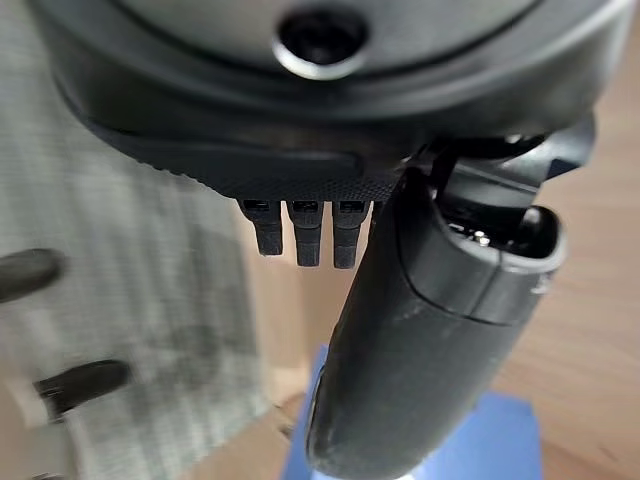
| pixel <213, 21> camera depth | 0.039 m |
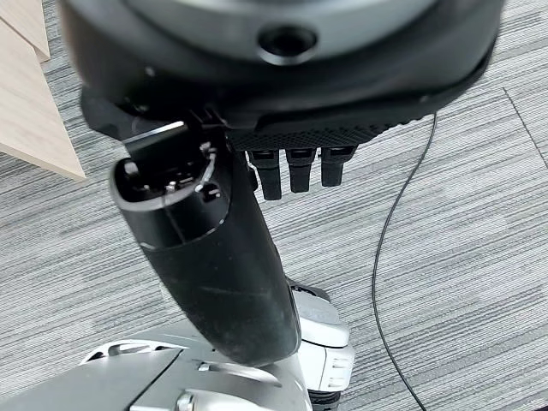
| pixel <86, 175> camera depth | 0.554 m |
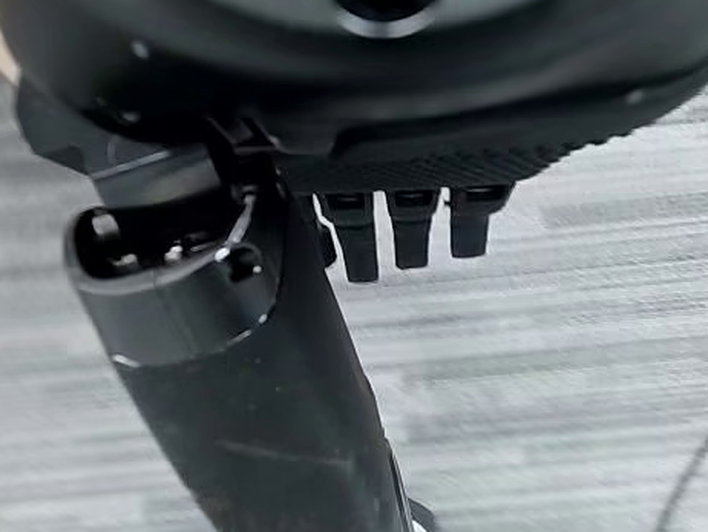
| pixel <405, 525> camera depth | 0.100 m |
